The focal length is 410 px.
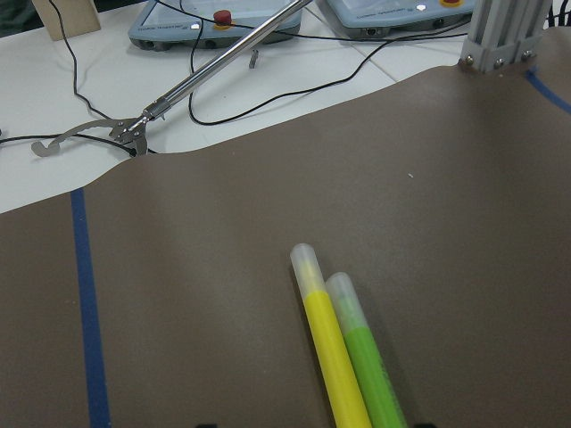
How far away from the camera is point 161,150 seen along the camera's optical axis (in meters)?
0.53

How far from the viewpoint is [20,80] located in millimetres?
691

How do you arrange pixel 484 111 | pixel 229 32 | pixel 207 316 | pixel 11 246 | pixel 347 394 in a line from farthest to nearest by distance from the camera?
pixel 229 32, pixel 484 111, pixel 11 246, pixel 207 316, pixel 347 394

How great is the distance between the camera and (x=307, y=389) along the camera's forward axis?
21.5 cm

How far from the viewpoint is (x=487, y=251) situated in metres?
0.26

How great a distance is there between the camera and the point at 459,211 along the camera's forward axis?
28.5 cm

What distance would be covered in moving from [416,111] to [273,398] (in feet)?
0.88

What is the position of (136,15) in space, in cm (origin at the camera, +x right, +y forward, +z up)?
(-30.1, 83.2, 40.3)

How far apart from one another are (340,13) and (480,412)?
2.134ft

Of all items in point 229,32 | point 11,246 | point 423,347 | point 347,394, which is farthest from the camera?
point 229,32

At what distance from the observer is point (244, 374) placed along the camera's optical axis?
0.731ft

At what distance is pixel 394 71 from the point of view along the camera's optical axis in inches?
24.06

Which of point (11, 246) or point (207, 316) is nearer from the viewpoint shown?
point (207, 316)

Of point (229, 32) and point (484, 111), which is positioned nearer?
point (484, 111)

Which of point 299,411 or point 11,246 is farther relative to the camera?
point 11,246

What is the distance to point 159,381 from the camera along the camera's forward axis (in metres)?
0.22

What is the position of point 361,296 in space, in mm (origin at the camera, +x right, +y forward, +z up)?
(46, 248, -48)

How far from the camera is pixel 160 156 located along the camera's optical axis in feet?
1.15

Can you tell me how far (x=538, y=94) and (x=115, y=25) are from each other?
29.86 inches

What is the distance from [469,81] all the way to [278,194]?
0.717 feet

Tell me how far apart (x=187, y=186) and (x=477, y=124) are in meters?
0.24

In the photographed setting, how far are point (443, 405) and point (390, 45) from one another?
0.59 meters

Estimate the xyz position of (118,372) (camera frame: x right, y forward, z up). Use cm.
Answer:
(-9.3, 22.9, -8.7)
